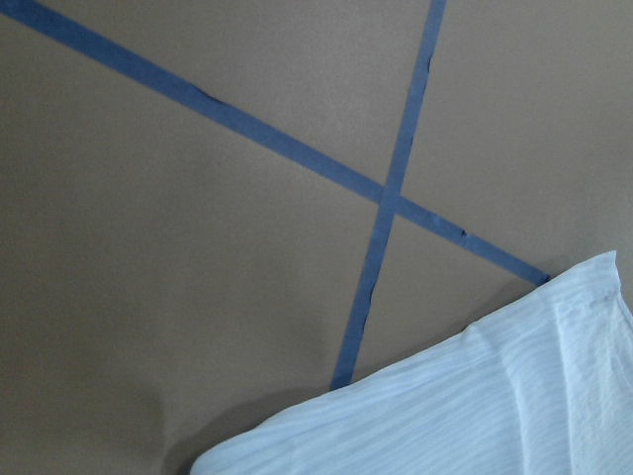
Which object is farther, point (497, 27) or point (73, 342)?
point (497, 27)

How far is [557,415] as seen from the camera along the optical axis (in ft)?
0.86

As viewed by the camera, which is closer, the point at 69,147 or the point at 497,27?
the point at 69,147

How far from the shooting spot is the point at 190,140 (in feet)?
0.57

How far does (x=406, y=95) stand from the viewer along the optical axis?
231 mm

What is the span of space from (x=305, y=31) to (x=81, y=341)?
0.15 meters

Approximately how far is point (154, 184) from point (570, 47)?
11.43 inches

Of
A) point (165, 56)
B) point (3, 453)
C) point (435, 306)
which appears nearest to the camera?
point (3, 453)

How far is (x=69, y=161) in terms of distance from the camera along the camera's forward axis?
155 millimetres

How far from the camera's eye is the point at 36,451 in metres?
0.14

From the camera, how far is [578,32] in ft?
1.03

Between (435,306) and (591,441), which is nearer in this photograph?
(435,306)

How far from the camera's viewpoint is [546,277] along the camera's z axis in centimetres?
27.5

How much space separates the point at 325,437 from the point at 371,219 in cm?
9.7

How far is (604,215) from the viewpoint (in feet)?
1.02

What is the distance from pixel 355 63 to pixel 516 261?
0.468ft

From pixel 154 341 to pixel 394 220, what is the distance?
12.0 centimetres

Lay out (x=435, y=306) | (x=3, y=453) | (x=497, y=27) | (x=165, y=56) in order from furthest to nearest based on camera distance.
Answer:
(x=497, y=27) → (x=435, y=306) → (x=165, y=56) → (x=3, y=453)

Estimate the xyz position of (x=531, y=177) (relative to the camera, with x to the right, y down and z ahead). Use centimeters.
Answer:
(12.8, -3.7, 27.5)

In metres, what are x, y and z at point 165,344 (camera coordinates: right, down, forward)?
(-0.054, 0.038, 0.165)

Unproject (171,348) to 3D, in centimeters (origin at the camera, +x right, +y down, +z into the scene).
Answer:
(-5.2, 3.9, 16.6)

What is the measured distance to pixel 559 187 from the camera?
0.29 meters

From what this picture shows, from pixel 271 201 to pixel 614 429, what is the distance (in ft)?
0.89
